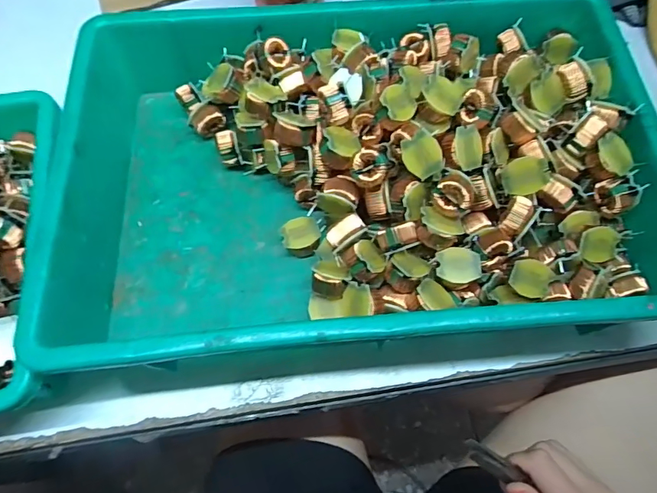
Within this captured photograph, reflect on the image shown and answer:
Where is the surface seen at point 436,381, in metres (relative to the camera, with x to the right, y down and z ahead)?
(0.080, 0.100, 0.323)

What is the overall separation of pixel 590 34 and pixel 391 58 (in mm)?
177

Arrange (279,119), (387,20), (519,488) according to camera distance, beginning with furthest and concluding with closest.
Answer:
(387,20), (279,119), (519,488)

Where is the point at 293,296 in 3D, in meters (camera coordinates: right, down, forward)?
(-0.027, 0.040, 0.350)

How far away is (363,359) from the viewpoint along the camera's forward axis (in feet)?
1.06

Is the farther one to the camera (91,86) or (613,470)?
(613,470)

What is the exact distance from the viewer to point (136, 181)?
1.311ft

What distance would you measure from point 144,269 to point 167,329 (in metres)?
0.06

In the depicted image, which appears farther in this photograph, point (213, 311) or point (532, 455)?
point (213, 311)

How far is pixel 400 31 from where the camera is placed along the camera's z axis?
0.39m

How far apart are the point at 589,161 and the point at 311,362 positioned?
255 mm

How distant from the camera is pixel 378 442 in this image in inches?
38.51

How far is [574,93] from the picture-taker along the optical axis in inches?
13.13

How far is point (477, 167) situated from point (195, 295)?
23.5 cm

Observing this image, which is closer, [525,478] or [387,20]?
[525,478]

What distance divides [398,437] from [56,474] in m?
0.70

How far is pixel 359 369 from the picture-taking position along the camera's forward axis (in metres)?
0.32

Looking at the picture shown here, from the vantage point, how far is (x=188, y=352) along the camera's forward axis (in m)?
0.26

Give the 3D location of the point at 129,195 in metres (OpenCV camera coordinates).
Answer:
(-0.169, -0.043, 0.393)

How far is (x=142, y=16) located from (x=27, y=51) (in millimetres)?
212

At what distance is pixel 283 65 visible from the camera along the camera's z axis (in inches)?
14.55

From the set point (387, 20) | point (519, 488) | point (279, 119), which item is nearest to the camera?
point (519, 488)

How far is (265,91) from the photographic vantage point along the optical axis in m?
0.36
